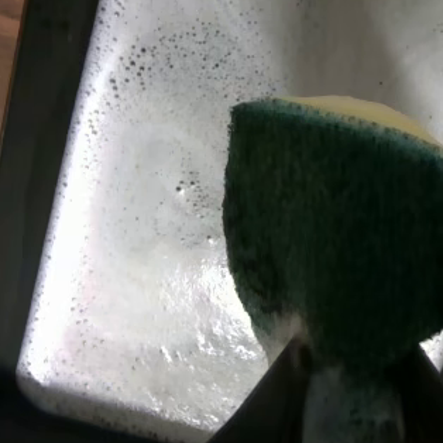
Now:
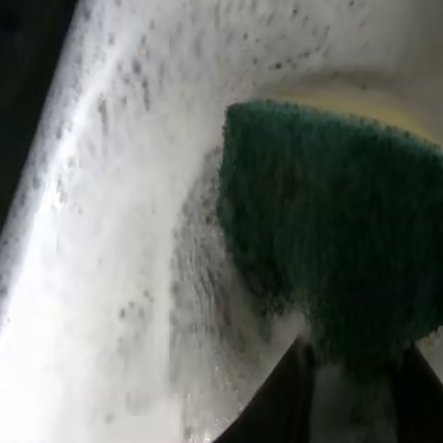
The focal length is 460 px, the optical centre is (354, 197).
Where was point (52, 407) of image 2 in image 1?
[98, 255]
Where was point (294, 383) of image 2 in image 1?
on the gripper
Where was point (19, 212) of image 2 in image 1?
[67, 141]
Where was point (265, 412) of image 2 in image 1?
on the gripper
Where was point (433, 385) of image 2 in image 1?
on the gripper
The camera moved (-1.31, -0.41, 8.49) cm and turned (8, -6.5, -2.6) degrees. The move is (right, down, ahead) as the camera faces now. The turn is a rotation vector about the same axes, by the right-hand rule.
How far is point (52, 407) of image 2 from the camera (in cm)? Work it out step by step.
Same point in image 1: (98, 255)
Lens distortion: small
Corrected for the turn = (98, 255) rotated by (-8, 6.5, 2.6) degrees = (154, 306)
Parallax in x = 154 - 52 = 102 px
Pixels from centre = 154 - 354 = -200 px
Depth = (focal length * move right - pixels from centre * move ahead) / parallax = (460 * (-1.31) - (-200) * 8.49) / 102 = (-602.6 - (-1698)) / 102 = 1095.4 / 102 = 10.7 cm
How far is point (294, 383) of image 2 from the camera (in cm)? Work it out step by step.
Same point in image 1: it moves with the camera, so can't triangulate
Estimated depth: about 7.1 cm
